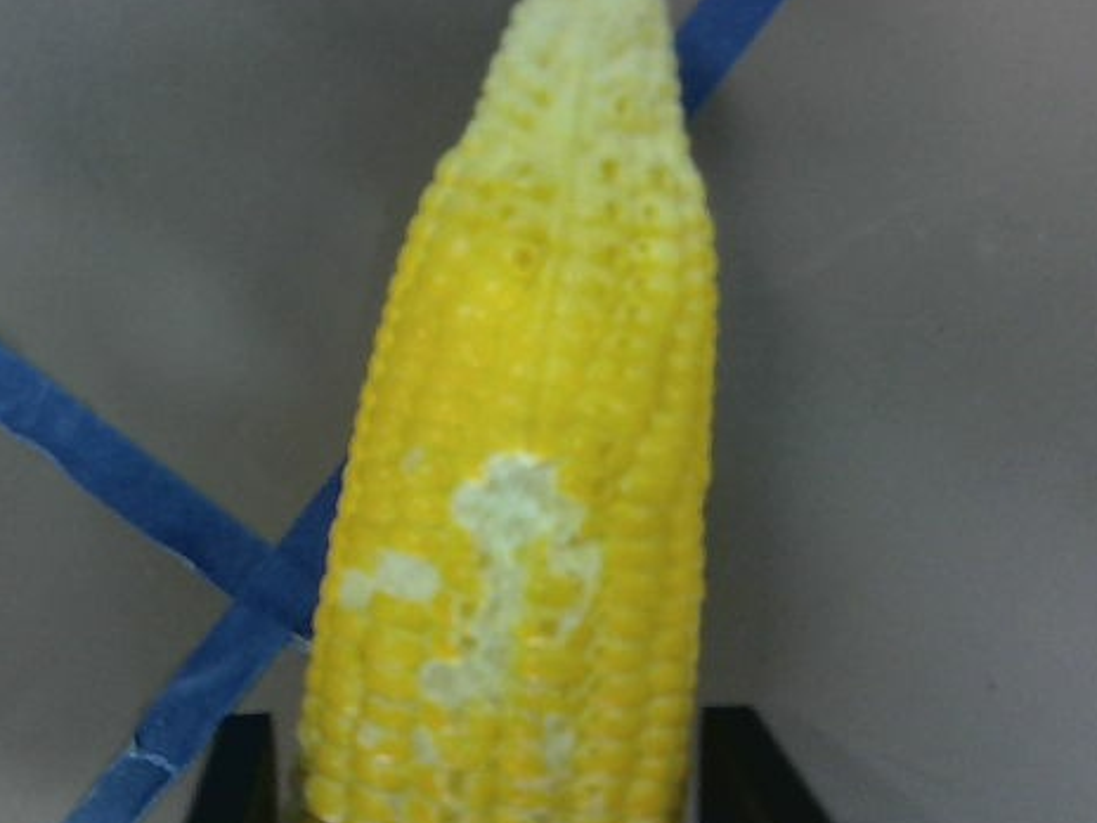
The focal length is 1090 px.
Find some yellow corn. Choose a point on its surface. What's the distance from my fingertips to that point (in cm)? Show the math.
Where the fingertips would meet: pixel (486, 763), depth ≈ 16.0 cm
Yellow corn: pixel (497, 715), depth ≈ 12.6 cm
Forward = object depth - fingertip depth = 12.6 - 16.0 = -3.4 cm
Right of the fingertips ≈ -0.1 cm
Down from the fingertips ≈ -1.8 cm
Straight-line distance = sqrt(forward^2 + right^2 + down^2) = sqrt((-3.4)^2 + (-0.1)^2 + (-1.8)^2) = 3.8 cm
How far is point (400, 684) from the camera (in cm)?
12.7
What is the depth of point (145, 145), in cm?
16.2
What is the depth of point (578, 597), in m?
0.127
